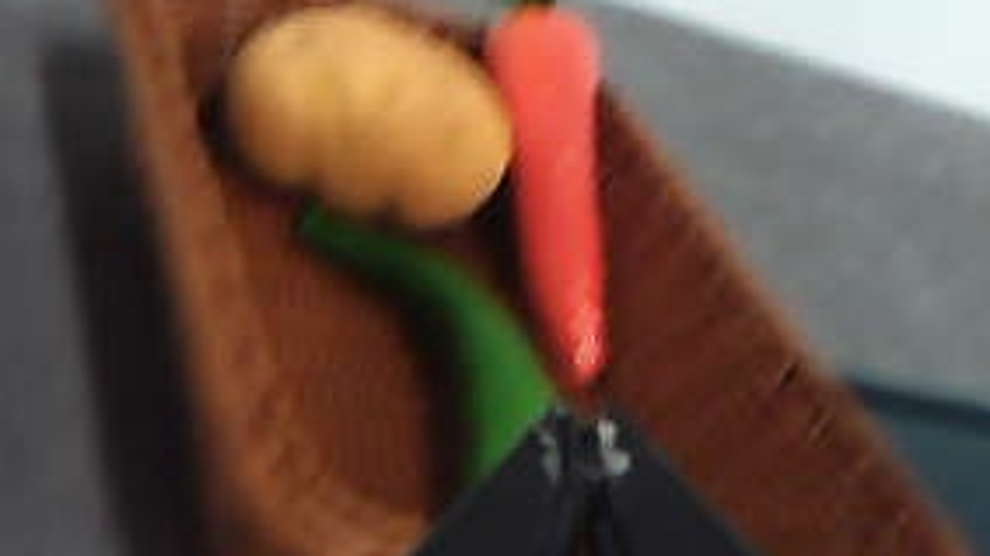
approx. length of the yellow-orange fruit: 9.3 cm
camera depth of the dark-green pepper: 44.4 cm
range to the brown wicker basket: 45.8 cm
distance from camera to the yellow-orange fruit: 48.0 cm
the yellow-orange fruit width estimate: 6.6 cm
